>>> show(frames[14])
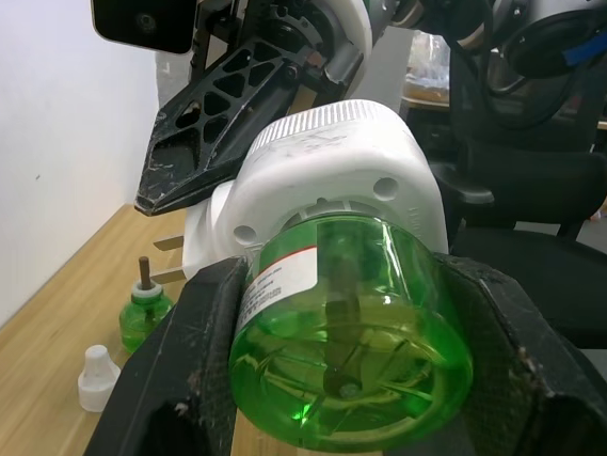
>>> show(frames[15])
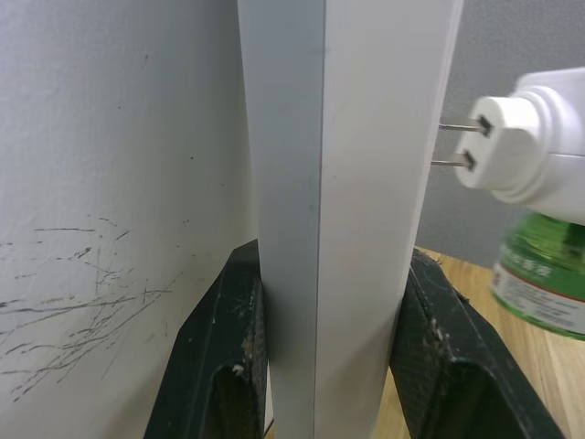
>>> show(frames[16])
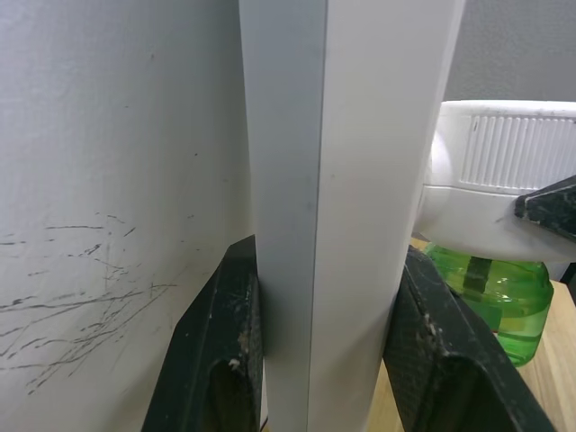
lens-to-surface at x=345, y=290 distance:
6 cm.
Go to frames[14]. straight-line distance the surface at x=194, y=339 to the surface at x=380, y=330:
3 cm.
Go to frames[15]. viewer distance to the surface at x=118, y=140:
8 cm.
